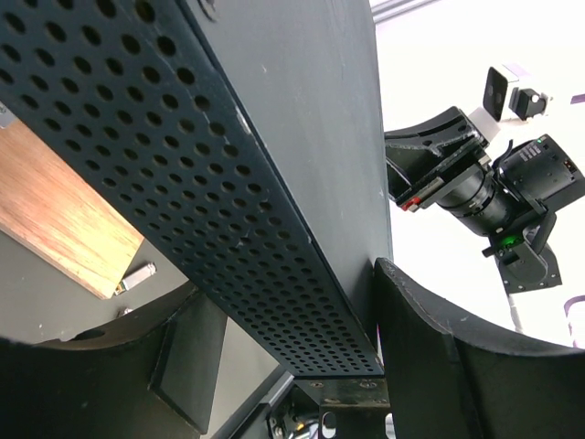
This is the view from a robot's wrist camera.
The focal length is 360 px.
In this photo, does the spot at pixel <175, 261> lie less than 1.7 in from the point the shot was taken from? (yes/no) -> no
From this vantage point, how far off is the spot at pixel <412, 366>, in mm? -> It's 92 mm away.
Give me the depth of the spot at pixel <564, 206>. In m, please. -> Close to 0.360 m.
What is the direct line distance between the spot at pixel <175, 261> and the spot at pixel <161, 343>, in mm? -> Close to 25 mm.
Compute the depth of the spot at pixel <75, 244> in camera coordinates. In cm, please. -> Estimated at 34.4 cm.
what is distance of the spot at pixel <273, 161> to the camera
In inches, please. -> Around 2.7 in.
